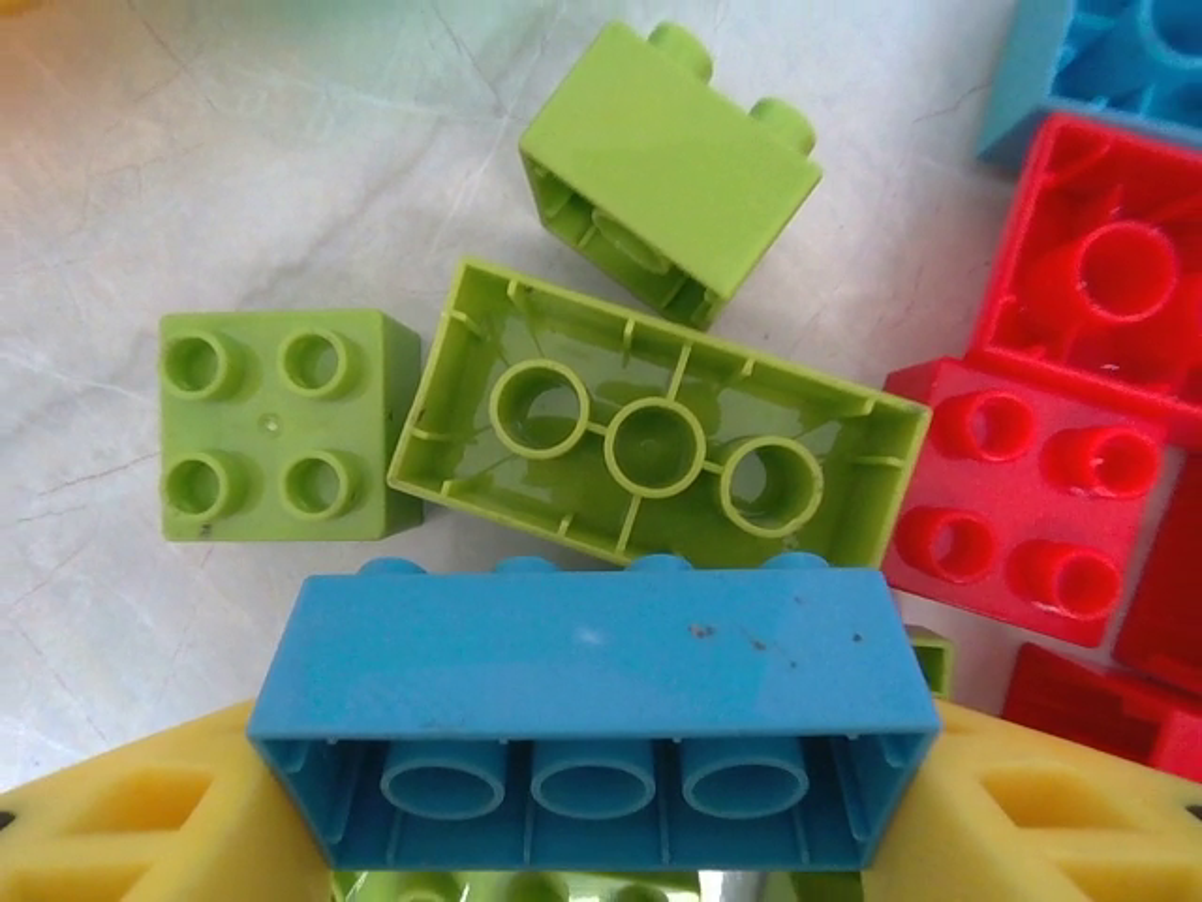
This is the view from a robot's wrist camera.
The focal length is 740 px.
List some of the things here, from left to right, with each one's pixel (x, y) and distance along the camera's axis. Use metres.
1. green toy brick: [277, 425]; 0.100 m
2. green toy brick: [671, 188]; 0.086 m
3. green toy brick: [836, 429]; 0.114 m
4. green toy brick: [934, 653]; 0.104 m
5. red toy brick: [1024, 504]; 0.097 m
6. red toy brick: [1094, 295]; 0.098 m
7. red toy brick: [1129, 716]; 0.092 m
8. red toy brick: [1159, 637]; 0.107 m

